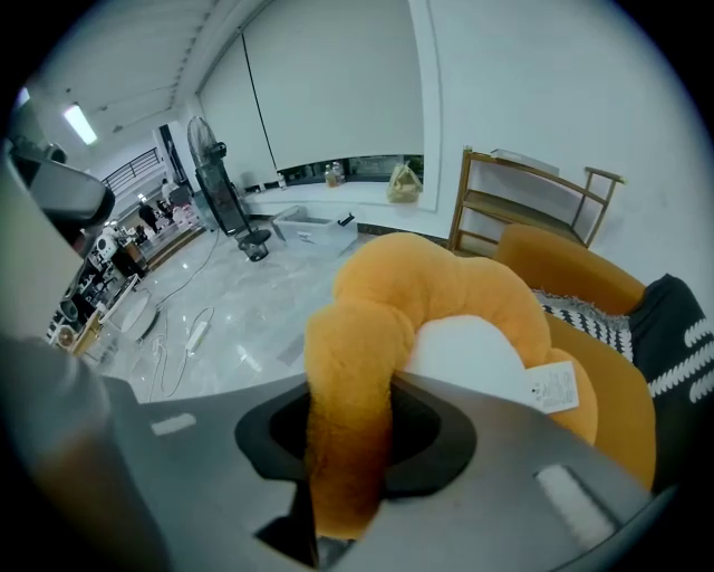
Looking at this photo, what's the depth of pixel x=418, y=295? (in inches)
4.8 in.
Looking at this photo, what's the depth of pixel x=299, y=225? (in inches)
45.2 in.
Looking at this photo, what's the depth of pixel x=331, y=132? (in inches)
44.1 in.
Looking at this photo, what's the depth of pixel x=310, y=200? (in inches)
59.1 in.
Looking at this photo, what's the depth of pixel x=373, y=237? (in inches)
55.0 in.
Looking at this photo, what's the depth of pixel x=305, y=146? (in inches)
52.4 in.
